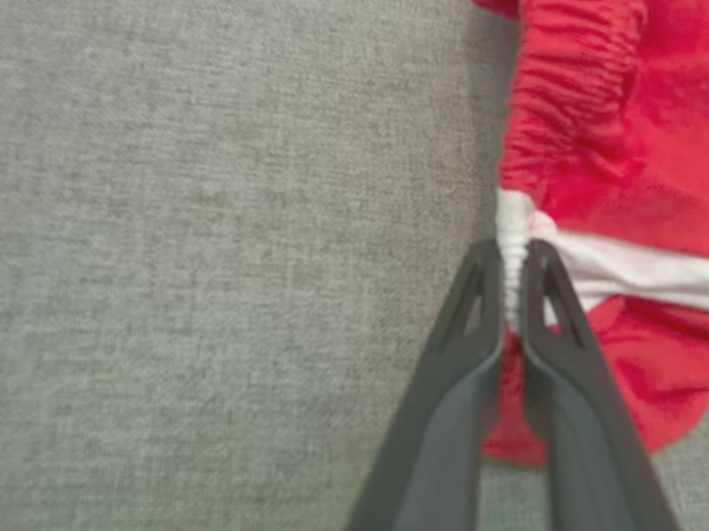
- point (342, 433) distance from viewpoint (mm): 106
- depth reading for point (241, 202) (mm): 119
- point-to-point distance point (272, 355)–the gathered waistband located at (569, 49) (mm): 75
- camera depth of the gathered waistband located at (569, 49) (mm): 99
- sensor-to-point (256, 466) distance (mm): 103
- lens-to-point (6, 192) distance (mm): 117
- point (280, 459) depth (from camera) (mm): 104
